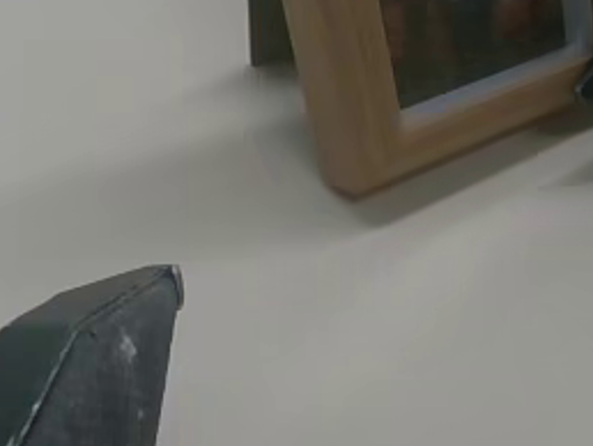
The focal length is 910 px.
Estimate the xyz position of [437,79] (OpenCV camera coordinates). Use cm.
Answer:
(4.3, -4.4, 27.2)

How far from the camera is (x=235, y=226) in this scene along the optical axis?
27.5 centimetres

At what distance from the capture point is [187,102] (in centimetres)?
32.1

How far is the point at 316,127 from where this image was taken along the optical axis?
10.76 inches

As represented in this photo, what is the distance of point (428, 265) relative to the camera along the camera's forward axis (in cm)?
26.4

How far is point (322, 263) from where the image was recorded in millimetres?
265

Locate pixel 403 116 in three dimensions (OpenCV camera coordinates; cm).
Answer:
(3.2, -3.2, 26.9)

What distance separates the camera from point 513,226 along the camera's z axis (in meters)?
0.276

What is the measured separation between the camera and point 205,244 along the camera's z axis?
0.887ft

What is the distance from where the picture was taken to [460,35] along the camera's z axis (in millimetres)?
272

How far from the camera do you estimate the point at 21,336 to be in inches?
3.06
